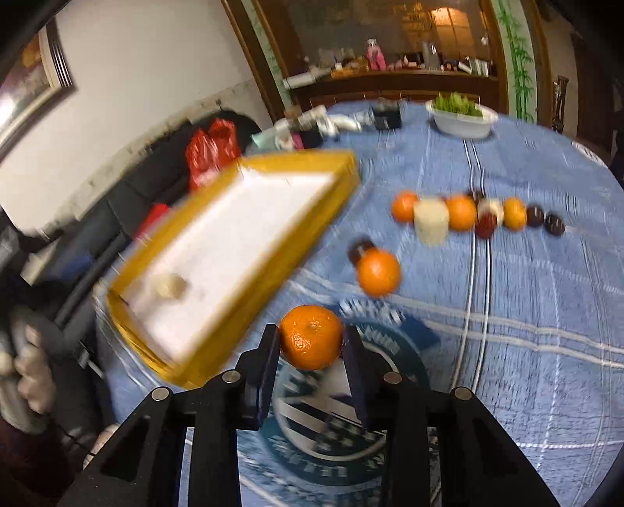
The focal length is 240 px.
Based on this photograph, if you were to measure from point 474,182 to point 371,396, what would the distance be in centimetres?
28.7

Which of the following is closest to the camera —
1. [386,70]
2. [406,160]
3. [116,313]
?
[116,313]

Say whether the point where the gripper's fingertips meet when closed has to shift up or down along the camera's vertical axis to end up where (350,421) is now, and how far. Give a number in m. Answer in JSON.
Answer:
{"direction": "down", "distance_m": 0.056}

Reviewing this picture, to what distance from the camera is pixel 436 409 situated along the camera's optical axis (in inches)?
2.37

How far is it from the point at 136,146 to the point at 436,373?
62.65 inches

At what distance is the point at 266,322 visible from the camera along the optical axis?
18.7cm

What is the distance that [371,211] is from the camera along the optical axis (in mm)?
246

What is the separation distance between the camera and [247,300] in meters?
0.18

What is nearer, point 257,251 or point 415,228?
point 415,228

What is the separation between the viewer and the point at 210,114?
1161mm

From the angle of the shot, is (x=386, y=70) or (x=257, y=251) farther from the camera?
(x=386, y=70)

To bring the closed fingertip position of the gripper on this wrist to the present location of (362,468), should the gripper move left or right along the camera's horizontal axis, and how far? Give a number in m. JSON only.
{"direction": "right", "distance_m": 0.030}

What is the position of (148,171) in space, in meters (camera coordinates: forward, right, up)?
(0.964, -0.833, 0.511)

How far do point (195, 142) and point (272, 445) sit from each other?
1.09 meters

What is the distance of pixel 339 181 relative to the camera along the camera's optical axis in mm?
253

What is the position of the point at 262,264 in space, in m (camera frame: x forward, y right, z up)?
(0.181, -0.035, 0.004)

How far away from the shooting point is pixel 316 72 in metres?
1.01

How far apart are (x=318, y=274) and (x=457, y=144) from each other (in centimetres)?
34.8

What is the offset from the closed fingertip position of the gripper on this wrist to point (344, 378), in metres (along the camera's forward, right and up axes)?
(0.012, 0.022, -0.034)

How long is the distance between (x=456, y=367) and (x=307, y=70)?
172.1 centimetres

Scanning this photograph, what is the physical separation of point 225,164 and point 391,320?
912 millimetres

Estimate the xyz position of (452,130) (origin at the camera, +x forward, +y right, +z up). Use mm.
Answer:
(320, 261, 251)

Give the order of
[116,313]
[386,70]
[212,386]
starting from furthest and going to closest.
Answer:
[386,70] → [116,313] → [212,386]

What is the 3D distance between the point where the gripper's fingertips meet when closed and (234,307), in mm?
68

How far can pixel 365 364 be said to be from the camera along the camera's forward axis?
0.08 metres

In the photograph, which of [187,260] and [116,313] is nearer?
[116,313]

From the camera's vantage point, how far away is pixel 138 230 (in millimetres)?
920
